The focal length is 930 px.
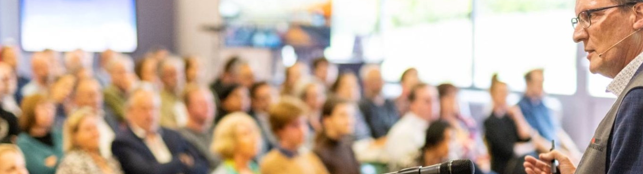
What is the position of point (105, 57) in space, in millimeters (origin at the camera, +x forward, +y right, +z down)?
(8609, -1992, -272)

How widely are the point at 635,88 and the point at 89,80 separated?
4.58 metres

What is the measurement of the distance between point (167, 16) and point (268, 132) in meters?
4.52

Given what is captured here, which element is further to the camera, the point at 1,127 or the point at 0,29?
the point at 0,29

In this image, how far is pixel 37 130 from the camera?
16.1 ft

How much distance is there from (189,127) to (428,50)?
4.72m

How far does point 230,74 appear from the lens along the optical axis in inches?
289

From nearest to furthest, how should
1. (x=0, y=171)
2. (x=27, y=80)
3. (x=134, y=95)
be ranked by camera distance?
(x=0, y=171) < (x=134, y=95) < (x=27, y=80)

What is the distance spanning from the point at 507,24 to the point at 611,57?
7.52m

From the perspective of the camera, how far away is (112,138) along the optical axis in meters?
5.11

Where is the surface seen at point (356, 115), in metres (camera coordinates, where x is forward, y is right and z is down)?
(6.54, 0.24, 0.20)

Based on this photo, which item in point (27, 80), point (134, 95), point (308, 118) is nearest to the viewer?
point (134, 95)

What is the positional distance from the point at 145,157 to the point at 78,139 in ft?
1.35

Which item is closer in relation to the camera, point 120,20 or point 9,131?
point 9,131

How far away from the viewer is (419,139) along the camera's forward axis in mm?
5333

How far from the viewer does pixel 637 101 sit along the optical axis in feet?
5.10

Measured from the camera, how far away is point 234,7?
973 centimetres

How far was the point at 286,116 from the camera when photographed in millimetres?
4504

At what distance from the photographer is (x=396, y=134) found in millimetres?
5364

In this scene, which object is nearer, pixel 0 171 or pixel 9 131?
pixel 0 171

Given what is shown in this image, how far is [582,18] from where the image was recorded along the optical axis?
1728mm

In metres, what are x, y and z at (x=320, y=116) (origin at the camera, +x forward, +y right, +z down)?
(6.52, -0.01, 0.21)

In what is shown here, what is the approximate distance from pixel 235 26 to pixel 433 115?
4523 mm
